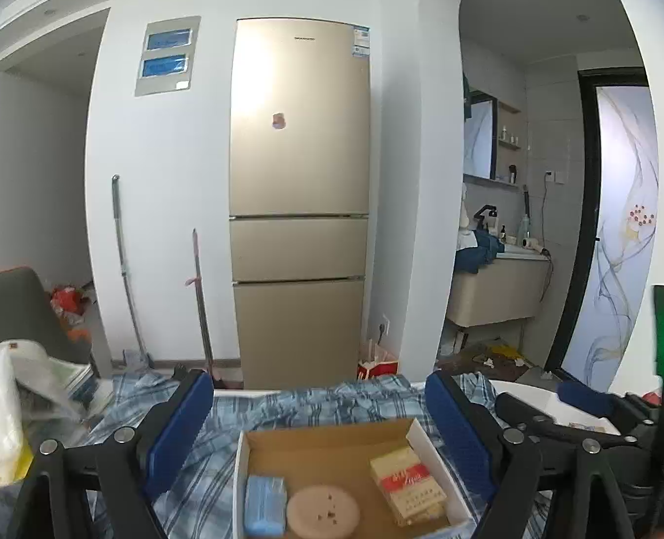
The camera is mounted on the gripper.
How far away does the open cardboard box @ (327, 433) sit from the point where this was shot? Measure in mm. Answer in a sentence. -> The camera is separated from the open cardboard box @ (327, 433) by 356 mm.
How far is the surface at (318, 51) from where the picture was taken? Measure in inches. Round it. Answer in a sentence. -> The surface at (318, 51) lies at roughly 37 in from the camera.
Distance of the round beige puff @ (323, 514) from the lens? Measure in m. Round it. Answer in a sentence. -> The estimated depth of the round beige puff @ (323, 514) from the camera is 0.24 m.
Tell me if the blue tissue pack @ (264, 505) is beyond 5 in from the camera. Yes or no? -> Yes.
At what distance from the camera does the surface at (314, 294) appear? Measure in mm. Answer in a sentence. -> The surface at (314, 294) lies at roughly 1182 mm from the camera.
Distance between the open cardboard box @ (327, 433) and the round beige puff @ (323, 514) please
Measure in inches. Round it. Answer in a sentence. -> Going straight from the open cardboard box @ (327, 433) to the round beige puff @ (323, 514) covers 5 in.
